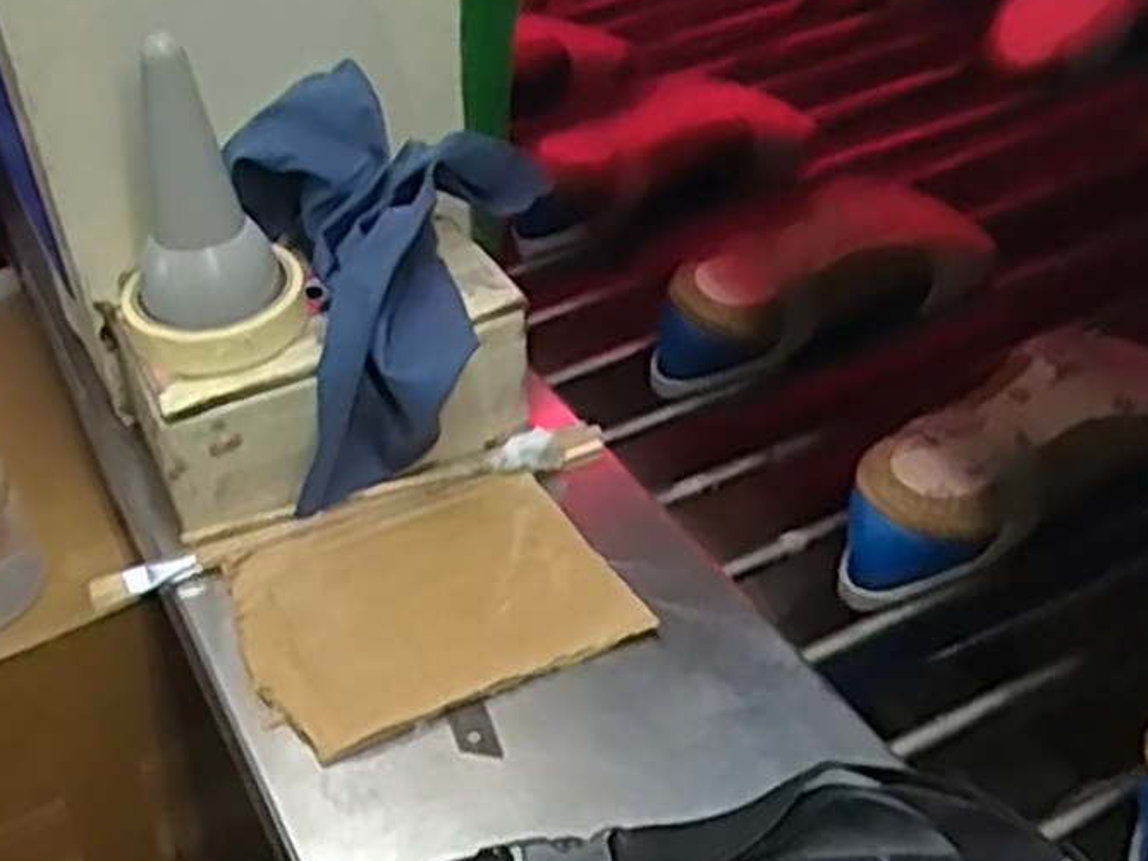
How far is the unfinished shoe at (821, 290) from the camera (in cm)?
83.0
